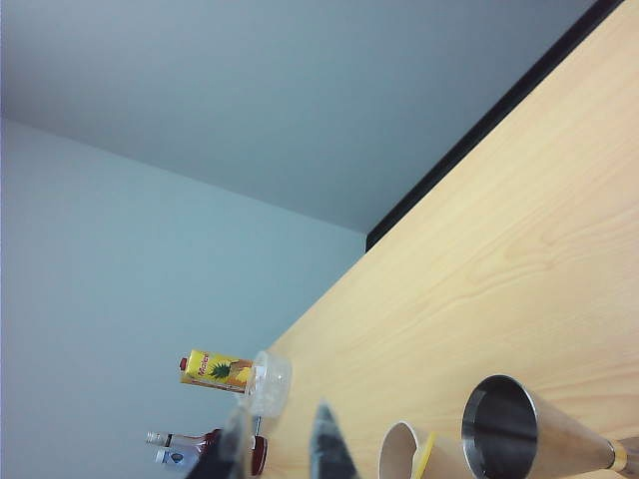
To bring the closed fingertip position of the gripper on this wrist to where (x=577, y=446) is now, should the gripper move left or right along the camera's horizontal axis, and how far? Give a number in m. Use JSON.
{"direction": "right", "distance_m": 0.127}

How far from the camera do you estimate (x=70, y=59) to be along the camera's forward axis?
6.731ft

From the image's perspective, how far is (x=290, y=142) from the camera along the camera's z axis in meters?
2.369

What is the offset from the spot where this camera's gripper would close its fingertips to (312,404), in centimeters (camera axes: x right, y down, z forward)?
(-1.8, 30.8, 84.7)

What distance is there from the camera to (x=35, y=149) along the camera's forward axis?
2.427 metres

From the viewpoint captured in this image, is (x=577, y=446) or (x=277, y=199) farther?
(x=277, y=199)

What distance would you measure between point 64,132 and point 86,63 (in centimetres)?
55.2

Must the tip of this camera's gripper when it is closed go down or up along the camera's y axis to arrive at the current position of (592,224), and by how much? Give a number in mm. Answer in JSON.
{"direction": "up", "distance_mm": 50}

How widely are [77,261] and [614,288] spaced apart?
7.744ft

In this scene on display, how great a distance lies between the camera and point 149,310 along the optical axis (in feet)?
7.410

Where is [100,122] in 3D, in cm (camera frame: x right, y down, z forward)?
(-116.8, -60.2, 237.2)

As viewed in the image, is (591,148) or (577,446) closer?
(577,446)

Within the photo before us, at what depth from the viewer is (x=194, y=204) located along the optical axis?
104.59 inches

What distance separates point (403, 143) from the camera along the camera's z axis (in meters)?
2.308

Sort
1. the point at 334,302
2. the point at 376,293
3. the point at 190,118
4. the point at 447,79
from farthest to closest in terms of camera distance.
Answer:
the point at 190,118 > the point at 447,79 > the point at 334,302 > the point at 376,293

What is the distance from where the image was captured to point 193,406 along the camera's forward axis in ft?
6.983

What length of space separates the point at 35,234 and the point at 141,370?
85.0cm

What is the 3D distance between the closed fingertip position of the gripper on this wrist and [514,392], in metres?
0.168

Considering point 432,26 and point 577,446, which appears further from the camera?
point 432,26

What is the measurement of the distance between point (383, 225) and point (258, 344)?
43.57 inches

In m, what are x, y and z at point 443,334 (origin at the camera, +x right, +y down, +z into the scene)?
(0.148, 0.121, 0.567)

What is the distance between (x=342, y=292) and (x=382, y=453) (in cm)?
53.7

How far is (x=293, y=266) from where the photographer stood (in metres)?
2.723

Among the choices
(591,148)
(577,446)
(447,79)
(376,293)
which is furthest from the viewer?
(447,79)

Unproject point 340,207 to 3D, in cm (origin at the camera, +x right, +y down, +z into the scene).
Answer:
(9.8, -19.3, 282.3)

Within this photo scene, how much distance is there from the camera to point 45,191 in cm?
234.1

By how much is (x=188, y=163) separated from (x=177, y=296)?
769 millimetres
